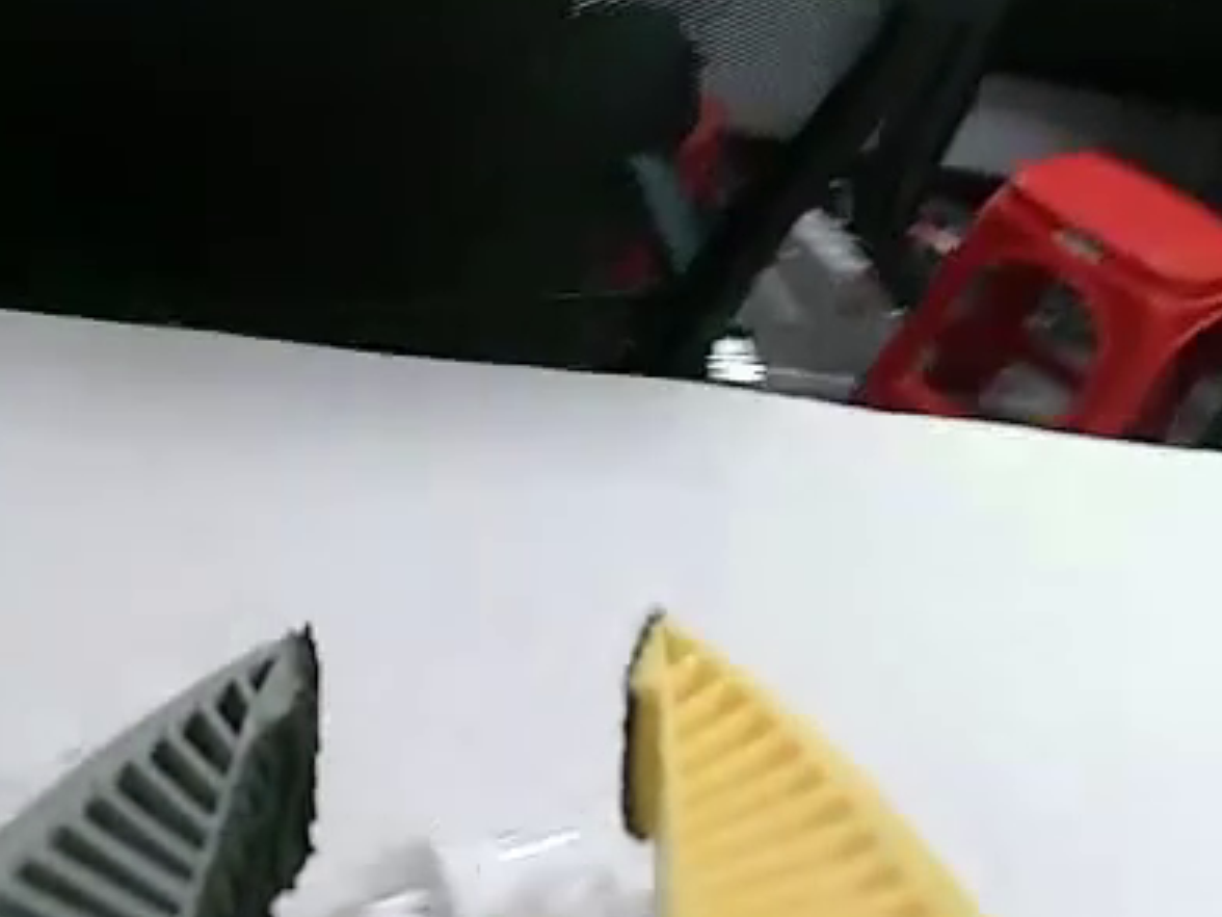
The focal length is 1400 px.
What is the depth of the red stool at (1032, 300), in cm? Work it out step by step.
Physical size ≈ 31.0 cm
Endpoints: (951, 247), (1177, 397)
Apparent size = sqrt((1177 - 951)^2 + (397 - 247)^2) = 271 px
Distance from the camera = focal length * physical size / apparent size = 1400 * 31.0 / 271 = 160.1 cm
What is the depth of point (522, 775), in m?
0.388
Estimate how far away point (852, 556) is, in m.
0.496
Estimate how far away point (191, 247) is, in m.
0.636
